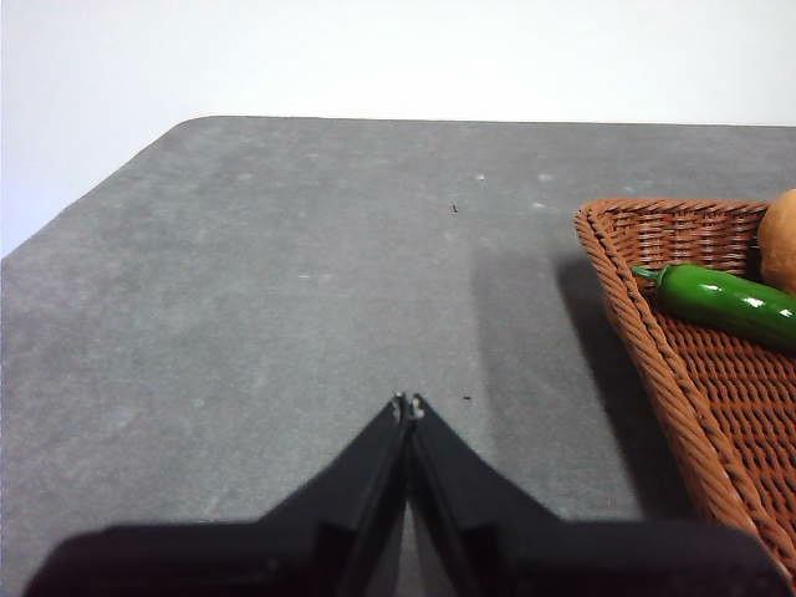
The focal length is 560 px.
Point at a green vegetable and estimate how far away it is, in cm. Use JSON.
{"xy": [730, 304], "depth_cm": 31.2}
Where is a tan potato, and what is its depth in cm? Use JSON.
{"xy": [777, 226], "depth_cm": 33.5}
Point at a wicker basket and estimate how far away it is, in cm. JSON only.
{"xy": [723, 392], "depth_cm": 28.8}
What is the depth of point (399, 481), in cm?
10.7
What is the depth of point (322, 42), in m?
0.69
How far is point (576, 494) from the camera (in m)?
0.25
